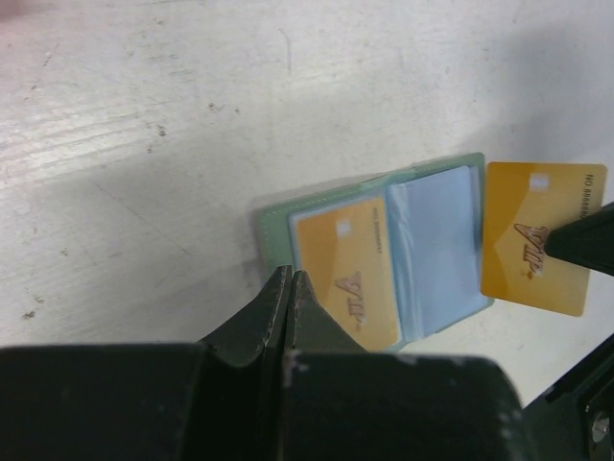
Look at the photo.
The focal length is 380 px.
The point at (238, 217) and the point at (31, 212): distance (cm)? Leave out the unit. 7.8
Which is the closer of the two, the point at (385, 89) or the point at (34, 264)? point at (34, 264)
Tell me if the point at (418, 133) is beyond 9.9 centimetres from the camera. Yes
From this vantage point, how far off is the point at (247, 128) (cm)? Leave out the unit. 16.9
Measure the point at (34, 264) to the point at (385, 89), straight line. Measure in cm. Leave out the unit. 18.0
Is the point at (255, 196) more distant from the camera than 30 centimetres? No
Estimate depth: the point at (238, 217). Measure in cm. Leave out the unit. 17.2
